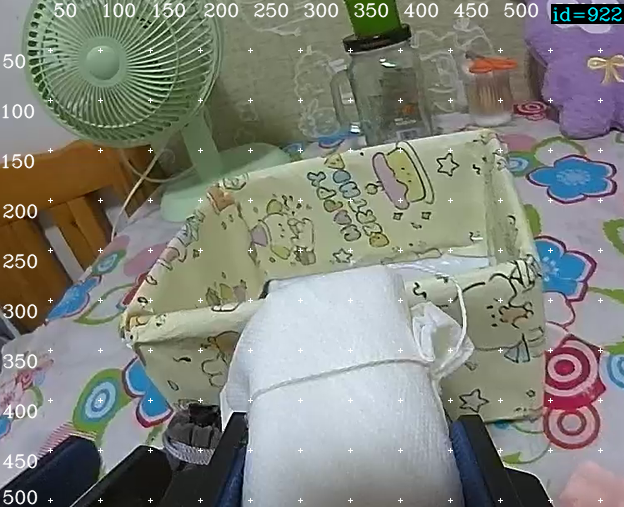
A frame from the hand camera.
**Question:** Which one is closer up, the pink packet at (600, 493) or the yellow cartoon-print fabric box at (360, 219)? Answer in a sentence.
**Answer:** The pink packet at (600, 493) and the yellow cartoon-print fabric box at (360, 219) differ in depth, and the closer of them is the pink packet.

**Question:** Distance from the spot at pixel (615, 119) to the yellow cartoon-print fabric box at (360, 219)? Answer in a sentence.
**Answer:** The distance separating the yellow cartoon-print fabric box at (360, 219) and the spot at pixel (615, 119) is roughly 32.7cm.

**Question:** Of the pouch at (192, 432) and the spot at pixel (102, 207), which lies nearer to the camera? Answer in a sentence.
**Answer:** Depth-wise, of the pouch at (192, 432) and the spot at pixel (102, 207), the nearer is the pouch at (192, 432).

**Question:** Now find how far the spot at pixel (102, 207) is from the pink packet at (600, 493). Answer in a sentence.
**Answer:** The actual distance between the pink packet at (600, 493) and the spot at pixel (102, 207) is close to 82.2cm.

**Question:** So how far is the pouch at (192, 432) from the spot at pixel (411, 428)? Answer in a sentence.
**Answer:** As the crow flies, the pouch at (192, 432) to the spot at pixel (411, 428) is 15.5cm.

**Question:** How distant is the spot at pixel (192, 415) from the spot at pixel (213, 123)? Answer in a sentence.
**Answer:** Going straight from the spot at pixel (213, 123) to the spot at pixel (192, 415) covers 55.9cm.

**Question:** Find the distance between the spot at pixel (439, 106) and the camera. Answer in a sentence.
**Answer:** The spot at pixel (439, 106) is at a depth of 64.5cm.

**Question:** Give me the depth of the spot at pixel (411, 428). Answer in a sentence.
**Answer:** From where the picture was taken, the spot at pixel (411, 428) is about 10.0cm away.

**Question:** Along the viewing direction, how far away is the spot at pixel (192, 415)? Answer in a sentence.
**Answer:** From the viewpoint of this photo, the spot at pixel (192, 415) is 23.4cm away.

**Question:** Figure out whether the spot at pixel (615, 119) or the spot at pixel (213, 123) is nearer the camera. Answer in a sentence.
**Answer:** Comparing how far the spot at pixel (213, 123) and the spot at pixel (615, 119) are from the camera, the nearer is the spot at pixel (615, 119).

